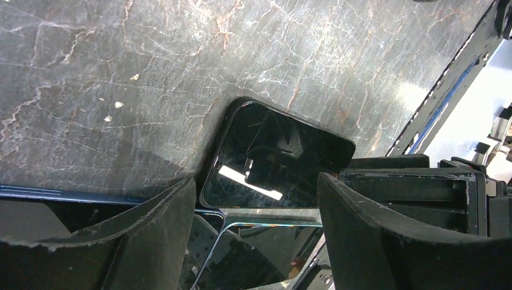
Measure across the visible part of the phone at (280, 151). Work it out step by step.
Real size ~ 7.1 cm
Endpoints: (258, 207), (295, 117)
Size in the image = sqrt((295 - 258)**2 + (207 - 117)**2) = 97 px
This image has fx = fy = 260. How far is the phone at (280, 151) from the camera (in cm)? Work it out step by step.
Distance = focal length * real size / size in the image = 260 * 7.1 / 97 = 19.0 cm
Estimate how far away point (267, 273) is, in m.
0.247
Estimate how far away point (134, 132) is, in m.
0.118
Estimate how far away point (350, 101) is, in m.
0.219
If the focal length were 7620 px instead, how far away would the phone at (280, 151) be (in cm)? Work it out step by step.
Distance = focal length * real size / size in the image = 7620 * 7.1 / 97 = 557.8 cm
